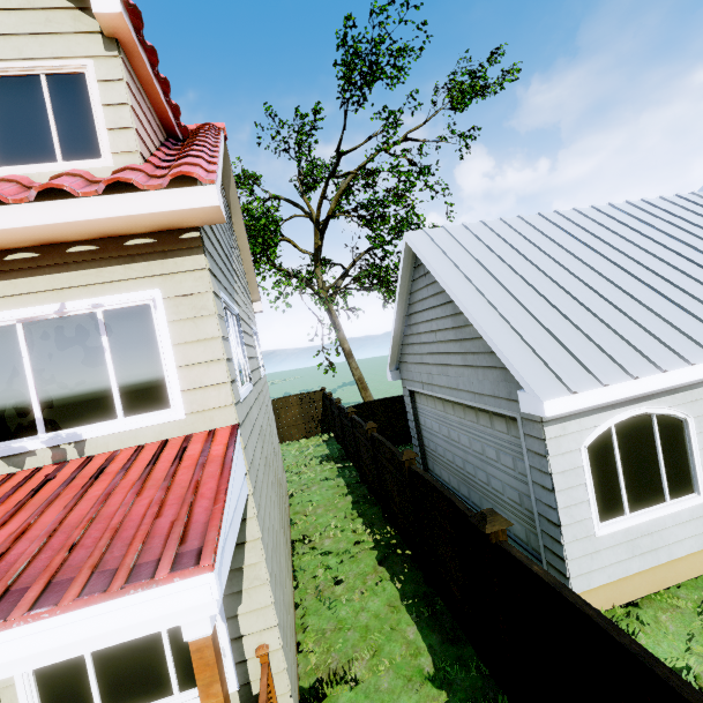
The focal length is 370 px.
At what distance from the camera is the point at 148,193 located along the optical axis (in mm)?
3428

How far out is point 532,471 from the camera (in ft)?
18.3

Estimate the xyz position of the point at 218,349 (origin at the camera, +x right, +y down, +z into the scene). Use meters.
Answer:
(-1.44, -0.02, 4.00)

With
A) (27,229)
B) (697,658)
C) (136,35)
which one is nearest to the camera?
(27,229)

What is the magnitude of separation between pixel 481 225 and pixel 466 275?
2.25 meters

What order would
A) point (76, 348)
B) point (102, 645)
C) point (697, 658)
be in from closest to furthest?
point (102, 645)
point (76, 348)
point (697, 658)

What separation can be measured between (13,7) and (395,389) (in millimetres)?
30585

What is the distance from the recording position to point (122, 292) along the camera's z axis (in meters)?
3.83

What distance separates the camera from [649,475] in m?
5.56

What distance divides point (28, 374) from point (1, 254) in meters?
1.21

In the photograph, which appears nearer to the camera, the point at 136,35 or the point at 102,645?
the point at 102,645

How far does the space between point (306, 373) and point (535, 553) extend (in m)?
74.2

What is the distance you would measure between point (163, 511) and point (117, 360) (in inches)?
77.2

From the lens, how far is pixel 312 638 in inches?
228

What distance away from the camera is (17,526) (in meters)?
2.71

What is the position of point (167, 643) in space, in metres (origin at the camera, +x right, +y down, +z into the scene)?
(-1.94, 3.09, 3.90)

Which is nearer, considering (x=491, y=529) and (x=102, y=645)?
(x=102, y=645)

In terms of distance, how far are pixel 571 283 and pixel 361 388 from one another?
50.3 ft

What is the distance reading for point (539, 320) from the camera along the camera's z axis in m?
5.72

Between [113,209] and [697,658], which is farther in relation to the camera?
[697,658]

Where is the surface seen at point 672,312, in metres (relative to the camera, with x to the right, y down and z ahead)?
(5.12, -0.63, 5.92)

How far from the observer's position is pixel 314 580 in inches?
291

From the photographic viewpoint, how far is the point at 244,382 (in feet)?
19.0
